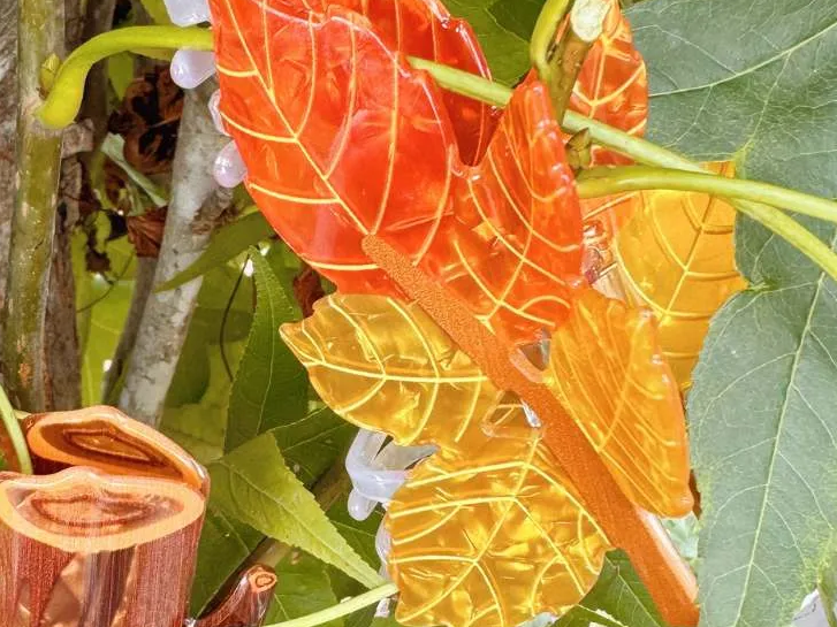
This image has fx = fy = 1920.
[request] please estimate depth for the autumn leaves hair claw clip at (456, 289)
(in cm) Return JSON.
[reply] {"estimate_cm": 24.6}
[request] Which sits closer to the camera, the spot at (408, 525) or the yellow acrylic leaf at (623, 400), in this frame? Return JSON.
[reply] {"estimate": "yellow acrylic leaf at (623, 400)"}
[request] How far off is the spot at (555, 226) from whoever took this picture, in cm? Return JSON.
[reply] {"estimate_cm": 23.2}
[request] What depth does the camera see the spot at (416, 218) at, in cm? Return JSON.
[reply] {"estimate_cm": 24.4}
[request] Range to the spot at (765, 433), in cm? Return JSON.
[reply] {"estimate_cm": 23.2}
